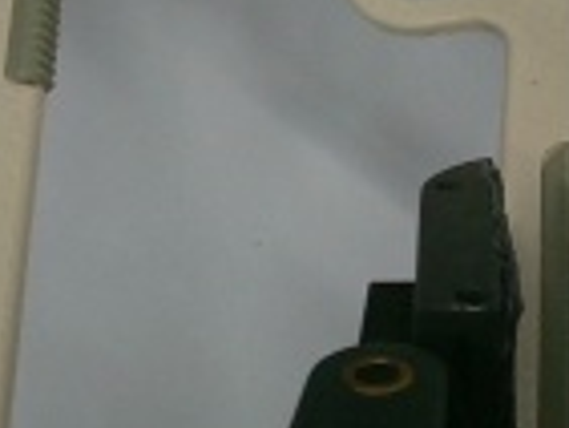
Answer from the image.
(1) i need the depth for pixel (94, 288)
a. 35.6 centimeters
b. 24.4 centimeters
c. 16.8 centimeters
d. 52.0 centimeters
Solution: c
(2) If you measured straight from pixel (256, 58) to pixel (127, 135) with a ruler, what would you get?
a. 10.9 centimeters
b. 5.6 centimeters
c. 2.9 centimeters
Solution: c
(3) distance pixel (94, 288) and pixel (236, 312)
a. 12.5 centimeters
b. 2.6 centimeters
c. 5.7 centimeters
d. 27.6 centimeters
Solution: b
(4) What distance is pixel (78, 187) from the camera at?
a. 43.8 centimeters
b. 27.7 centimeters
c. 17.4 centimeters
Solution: c
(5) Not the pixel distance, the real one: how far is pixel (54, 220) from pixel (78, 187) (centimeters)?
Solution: 0.7 centimeters
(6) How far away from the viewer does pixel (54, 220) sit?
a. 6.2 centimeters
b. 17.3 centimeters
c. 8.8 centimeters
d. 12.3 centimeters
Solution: b
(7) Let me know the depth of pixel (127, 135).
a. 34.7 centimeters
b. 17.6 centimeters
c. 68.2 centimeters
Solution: b
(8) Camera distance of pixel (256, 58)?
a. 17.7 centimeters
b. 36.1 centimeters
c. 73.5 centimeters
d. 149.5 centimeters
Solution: a
